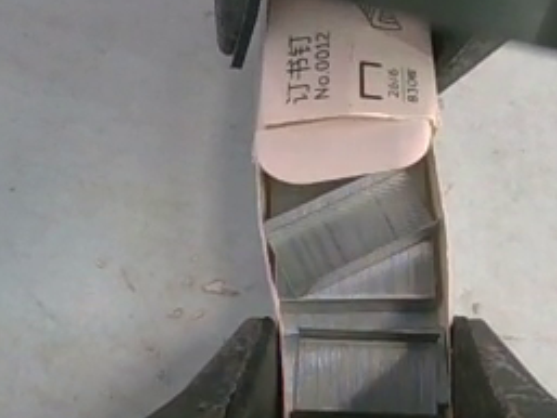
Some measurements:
The spot at pixel (516, 63) and the spot at pixel (406, 79): which of them is farther from the lens? the spot at pixel (516, 63)
What is the distance between the camera and the spot at pixel (193, 349)? ~15.9 cm
Would you say the spot at pixel (510, 187) sits under 34 cm away from the camera? Return a boolean. true
Depth to the spot at pixel (35, 358), please. ~15.8 cm
Report the point-to-point distance between the spot at pixel (510, 187) and the spot at pixel (516, 63). ~2.9 cm
